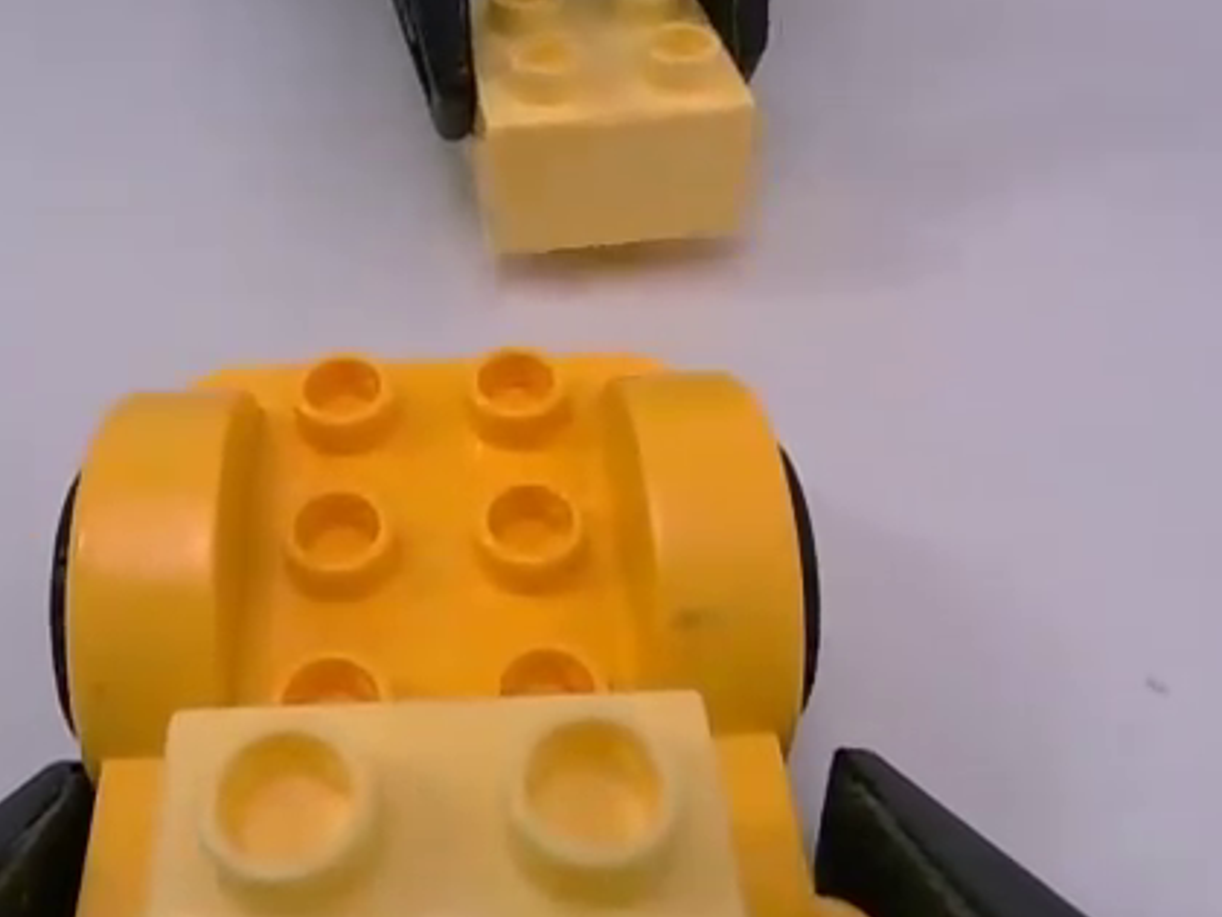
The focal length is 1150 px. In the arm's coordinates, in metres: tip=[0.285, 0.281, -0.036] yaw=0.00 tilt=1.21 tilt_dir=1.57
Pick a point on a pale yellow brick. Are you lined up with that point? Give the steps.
Pale yellow brick: at (446, 900)
Going straight down, the gripper lands at: (465, 825)
Error right in the image: about -0.001 m
Error up in the image: about -0.017 m
Image right, in the arm's axes = (cos(yaw), sin(yaw)) = (cos(0.00), sin(0.00)) = (1.000, 0.000)
Image up, in the arm's axes = (-sin(yaw), cos(yaw)) = (0.000, 1.000)
Move = error right * image right + error up * image up = -0.001 * (1.000, 0.000) + (-0.017) * (0.000, 1.000) = (-0.001, -0.017) m
Target = tip + move = (0.285, 0.281) + (-0.001, -0.017) = (0.284, 0.264) m
Distance to move = sqrt((-0.001)^2 + (-0.017)^2) = 0.017 m
Lined up (within 0.02 m)? 0.017 < 0.02, so yes
